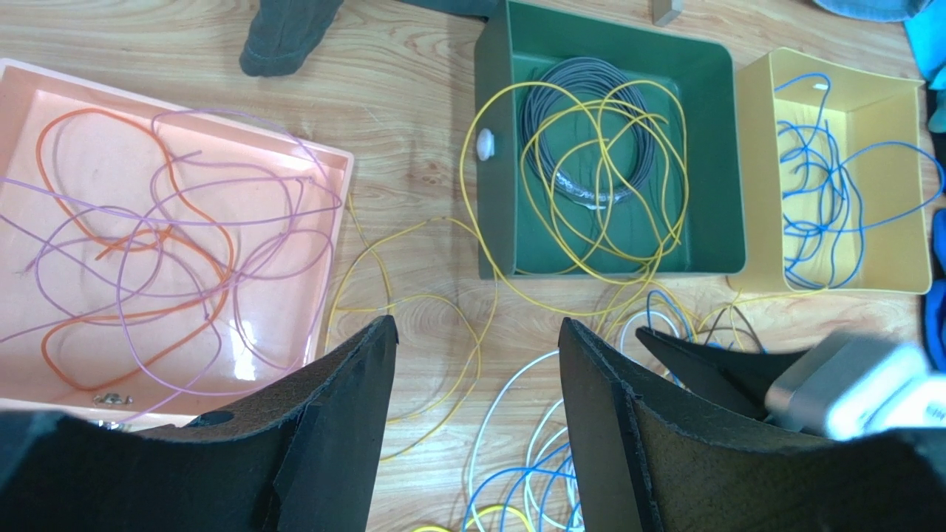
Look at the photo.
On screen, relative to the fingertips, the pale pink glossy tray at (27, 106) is higher.
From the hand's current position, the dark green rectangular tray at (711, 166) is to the right.
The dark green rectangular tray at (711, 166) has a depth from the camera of 0.39 metres.
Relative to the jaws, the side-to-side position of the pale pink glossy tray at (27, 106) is 0.26 metres left.
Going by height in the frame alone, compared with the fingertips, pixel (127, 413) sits lower.
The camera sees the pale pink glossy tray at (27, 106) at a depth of 0.27 metres.
